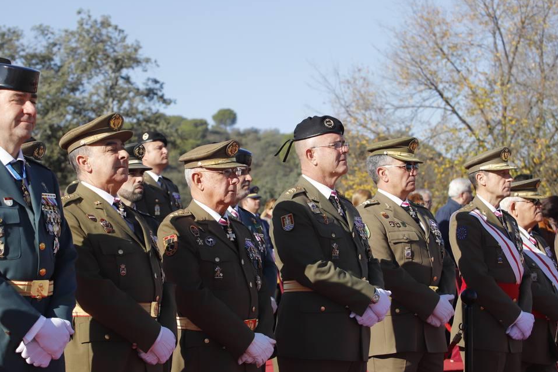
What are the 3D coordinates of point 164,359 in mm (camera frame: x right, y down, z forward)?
(-524, 791, 4136)

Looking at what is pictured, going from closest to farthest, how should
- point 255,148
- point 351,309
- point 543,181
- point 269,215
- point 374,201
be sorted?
point 351,309, point 374,201, point 269,215, point 543,181, point 255,148

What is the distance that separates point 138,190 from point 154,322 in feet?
7.64

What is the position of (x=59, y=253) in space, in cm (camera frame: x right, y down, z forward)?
(-88, 27, 364)

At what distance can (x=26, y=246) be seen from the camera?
339 centimetres

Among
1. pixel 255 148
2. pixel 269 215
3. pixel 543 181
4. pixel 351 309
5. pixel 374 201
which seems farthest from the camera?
pixel 255 148

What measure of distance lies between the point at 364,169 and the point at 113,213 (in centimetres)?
1775

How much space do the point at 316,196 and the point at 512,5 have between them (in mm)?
18742

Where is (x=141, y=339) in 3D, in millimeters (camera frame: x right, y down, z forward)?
(-612, 683, 4031)

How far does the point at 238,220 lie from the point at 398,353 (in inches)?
53.3

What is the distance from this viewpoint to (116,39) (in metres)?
33.4

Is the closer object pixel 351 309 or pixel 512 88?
pixel 351 309

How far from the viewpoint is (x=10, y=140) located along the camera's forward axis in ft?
11.5

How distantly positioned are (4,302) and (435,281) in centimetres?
317

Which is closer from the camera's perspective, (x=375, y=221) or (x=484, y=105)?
(x=375, y=221)

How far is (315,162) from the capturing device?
528cm

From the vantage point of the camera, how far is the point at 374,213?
5689 millimetres

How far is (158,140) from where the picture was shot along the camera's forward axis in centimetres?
804

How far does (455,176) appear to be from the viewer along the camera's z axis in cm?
2109

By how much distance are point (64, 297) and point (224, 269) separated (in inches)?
47.2

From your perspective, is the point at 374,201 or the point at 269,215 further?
the point at 269,215

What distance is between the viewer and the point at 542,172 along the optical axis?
20.4 metres

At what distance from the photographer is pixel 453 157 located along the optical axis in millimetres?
21241
